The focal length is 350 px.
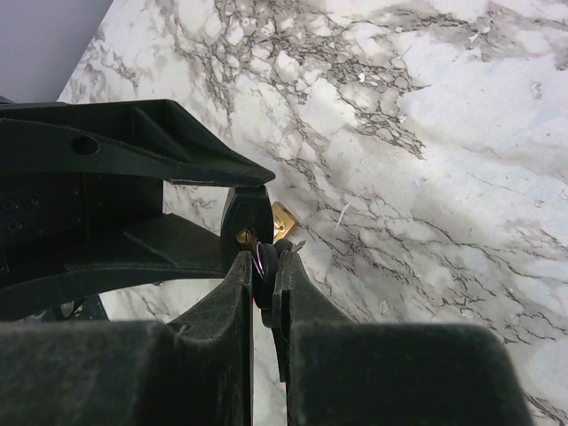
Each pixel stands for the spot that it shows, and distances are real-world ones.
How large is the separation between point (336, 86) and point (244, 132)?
105 mm

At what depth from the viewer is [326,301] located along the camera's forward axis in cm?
9.1

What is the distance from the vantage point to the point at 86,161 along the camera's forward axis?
0.141m

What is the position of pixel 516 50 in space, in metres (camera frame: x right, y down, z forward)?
(0.161, -0.115, 0.242)

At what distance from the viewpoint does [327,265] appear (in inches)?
11.47

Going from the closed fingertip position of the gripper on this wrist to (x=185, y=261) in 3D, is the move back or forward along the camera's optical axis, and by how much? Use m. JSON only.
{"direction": "forward", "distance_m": 0.027}

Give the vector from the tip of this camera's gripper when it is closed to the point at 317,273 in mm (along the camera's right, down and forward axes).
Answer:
(33, 32, 146)

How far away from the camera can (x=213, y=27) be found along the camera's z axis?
41.2 cm

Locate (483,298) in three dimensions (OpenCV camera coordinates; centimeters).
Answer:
(13.1, 5.6, 23.0)

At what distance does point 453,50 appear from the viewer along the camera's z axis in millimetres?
264

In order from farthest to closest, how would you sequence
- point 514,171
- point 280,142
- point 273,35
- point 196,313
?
1. point 273,35
2. point 280,142
3. point 514,171
4. point 196,313

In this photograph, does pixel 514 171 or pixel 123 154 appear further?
pixel 514 171

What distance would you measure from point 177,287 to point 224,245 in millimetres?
241

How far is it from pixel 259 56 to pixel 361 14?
11.2 cm

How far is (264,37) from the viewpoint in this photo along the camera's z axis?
36.7 centimetres

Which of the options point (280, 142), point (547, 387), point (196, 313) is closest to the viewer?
point (196, 313)

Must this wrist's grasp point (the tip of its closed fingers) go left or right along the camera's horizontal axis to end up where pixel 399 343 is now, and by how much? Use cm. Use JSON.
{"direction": "right", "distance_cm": 1.8}

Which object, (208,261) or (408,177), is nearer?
(208,261)

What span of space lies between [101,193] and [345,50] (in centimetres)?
24.3

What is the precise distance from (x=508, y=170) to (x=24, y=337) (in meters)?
0.269

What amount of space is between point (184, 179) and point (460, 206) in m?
0.192

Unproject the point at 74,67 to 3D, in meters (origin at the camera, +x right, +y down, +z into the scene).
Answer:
(-0.378, -0.265, 0.620)

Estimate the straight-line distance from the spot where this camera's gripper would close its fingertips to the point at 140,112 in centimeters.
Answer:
9.8

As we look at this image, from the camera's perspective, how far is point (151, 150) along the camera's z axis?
0.171m

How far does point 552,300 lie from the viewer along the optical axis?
0.692ft

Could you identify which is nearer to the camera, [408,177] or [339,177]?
[408,177]

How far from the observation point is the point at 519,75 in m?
0.238
